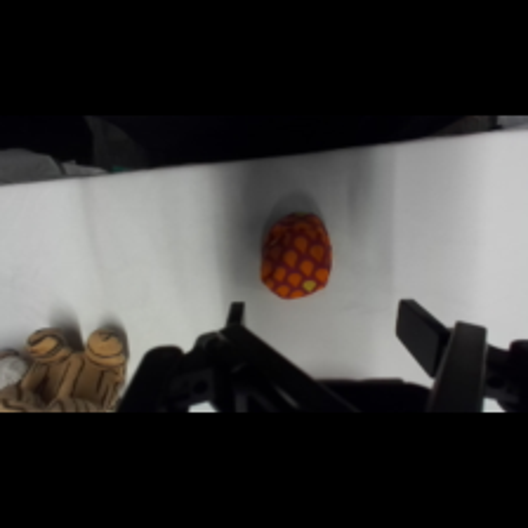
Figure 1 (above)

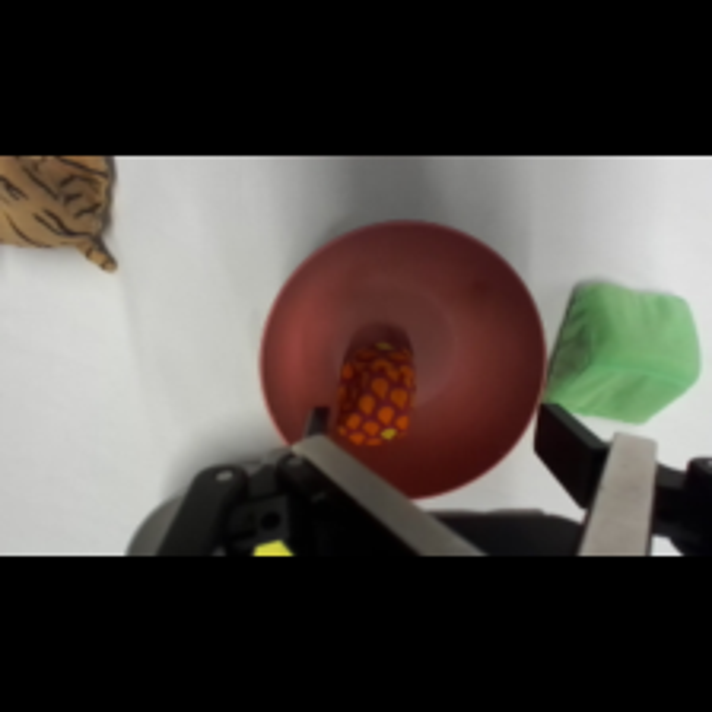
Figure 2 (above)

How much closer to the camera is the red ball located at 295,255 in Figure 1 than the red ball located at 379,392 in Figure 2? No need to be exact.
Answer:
36 mm
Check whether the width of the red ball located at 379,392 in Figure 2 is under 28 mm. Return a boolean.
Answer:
false
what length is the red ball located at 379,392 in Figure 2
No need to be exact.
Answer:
72 mm
